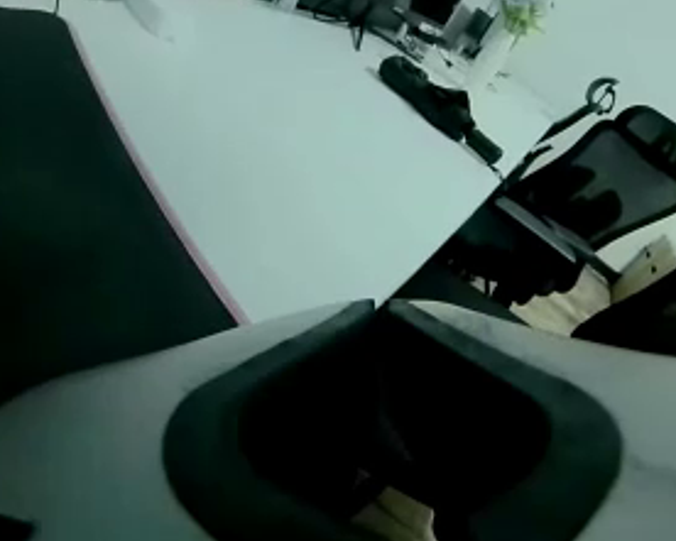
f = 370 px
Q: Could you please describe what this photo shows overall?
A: The photo looks across a pale tabletop, with a dark panel or mat with a pinkish edge on the left and a dark elongated item lying near the far edge. A mesh-backed office chair is on the right, and assorted items and a plant are in the background. The dark jaws of a gripper fill the lower part of the view.
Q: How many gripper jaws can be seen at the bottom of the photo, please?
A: Two jaws.
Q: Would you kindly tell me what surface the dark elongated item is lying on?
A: It is lying on a pale, smooth tabletop.
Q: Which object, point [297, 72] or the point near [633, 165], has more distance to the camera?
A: The point near [633, 165], by depth.
